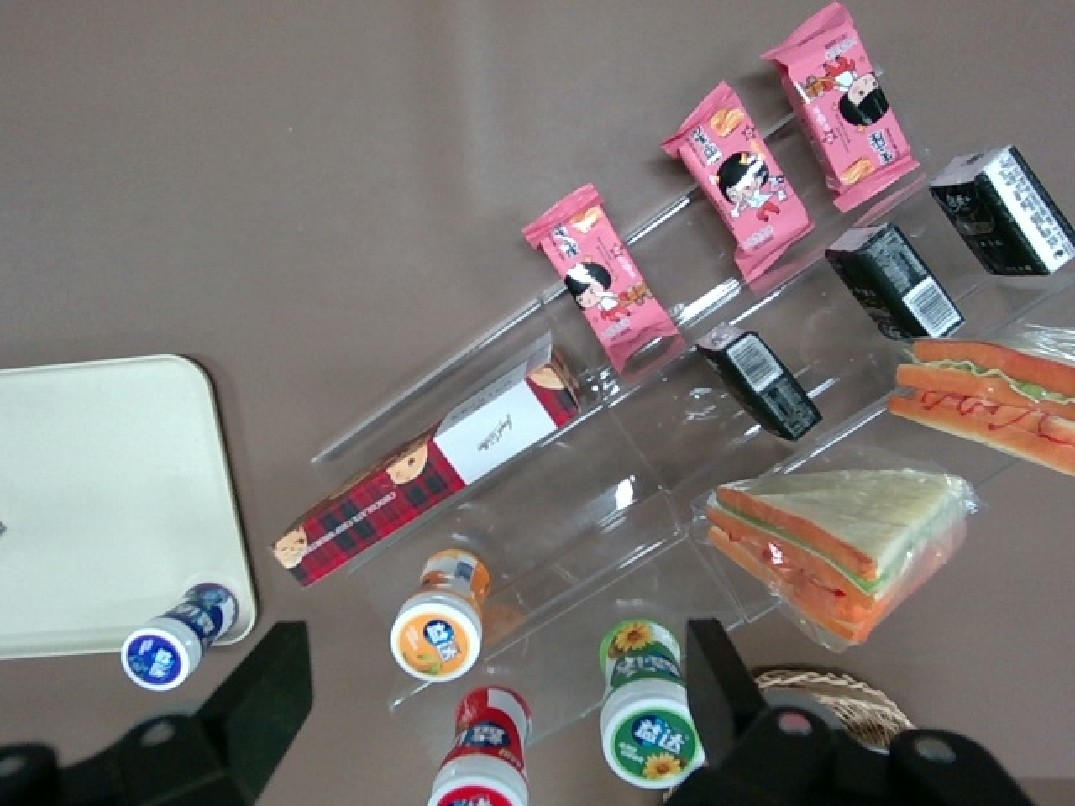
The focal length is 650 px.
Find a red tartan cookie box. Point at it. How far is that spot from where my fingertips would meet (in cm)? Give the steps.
Where the fingertips would meet: at (504, 626), depth ≈ 15.5 cm
Red tartan cookie box: at (531, 402), depth ≈ 42.4 cm
Forward = object depth − fingertip depth = 42.4 − 15.5 = 26.9 cm
Right of the fingertips ≈ 0.1 cm
Down from the fingertips ≈ -5.4 cm
Distance = √(forward² + right² + down²) = √(26.9² + 0.1² + (-5.4)²) = 27.4 cm
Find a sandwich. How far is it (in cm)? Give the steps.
Pixel: (1001, 395)
Edge pixels: (979, 440), (1014, 338)
Size in pixels = √((1014 − 979)² + (440 − 338)²) = 108 px
Actual size ≈ 5.3 cm
Distance from the camera = focal length × actual size / size in pixels = 650 × 5.3 / 108 = 31.9 cm
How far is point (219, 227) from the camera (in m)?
0.521
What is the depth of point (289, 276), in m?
0.526
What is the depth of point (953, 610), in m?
0.559
